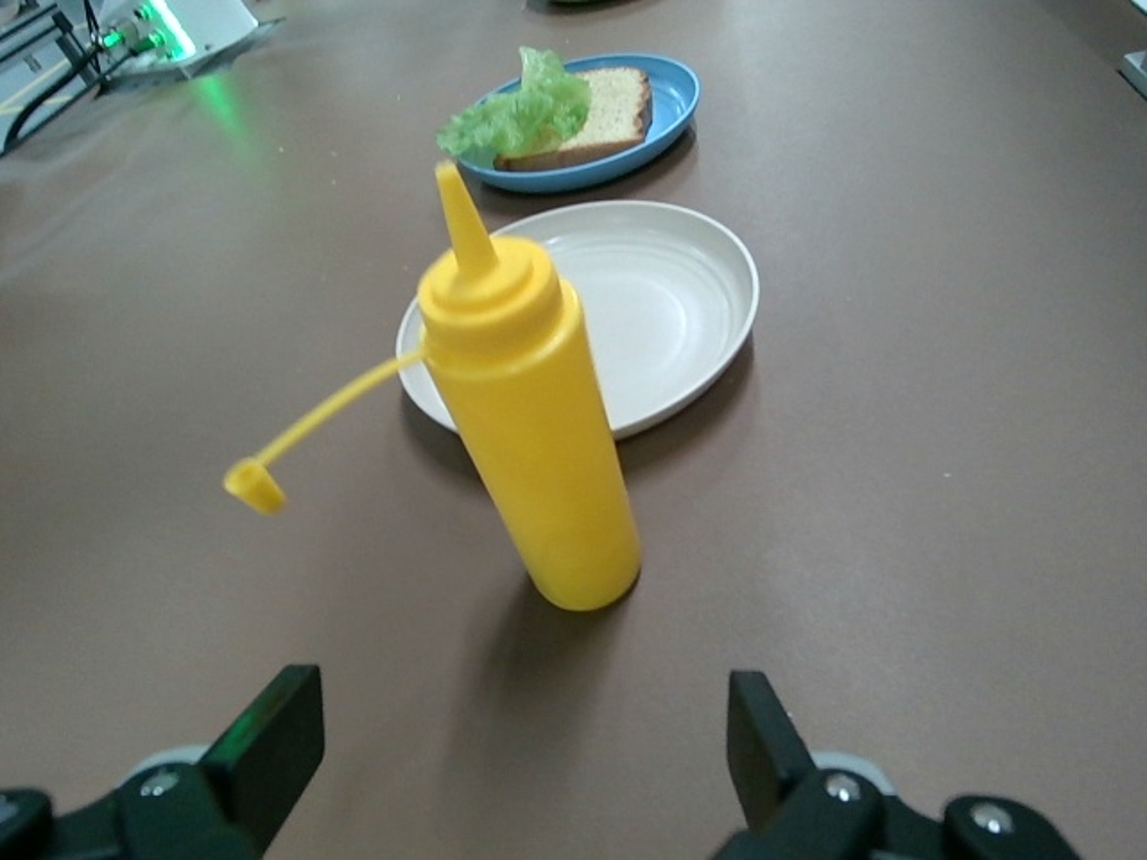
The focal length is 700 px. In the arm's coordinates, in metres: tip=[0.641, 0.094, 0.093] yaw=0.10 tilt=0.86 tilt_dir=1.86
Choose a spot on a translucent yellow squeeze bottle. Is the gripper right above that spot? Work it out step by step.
Translucent yellow squeeze bottle: pixel (508, 359)
Where the gripper would land: (608, 792)
Error right in the image ≈ 0.003 m
Error up in the image ≈ 0.070 m
Image right, in the arm's axes = (cos(yaw), sin(yaw)) = (cos(0.10), sin(0.10)) = (0.995, 0.100)
Image up, in the arm's axes = (-sin(yaw), cos(yaw)) = (-0.100, 0.995)
Move = error right × image right + error up × image up = 0.003 × (0.995, 0.100) + 0.070 × (-0.100, 0.995) = (-0.004, 0.070) m
Target = tip + move = (0.641, 0.094) + (-0.004, 0.070) = (0.637, 0.164) m
Distance to move = √((-0.004)² + 0.070²) = 0.070 m
Lined up (within 0.02 m)? 0.070 ≥ 0.02, so no
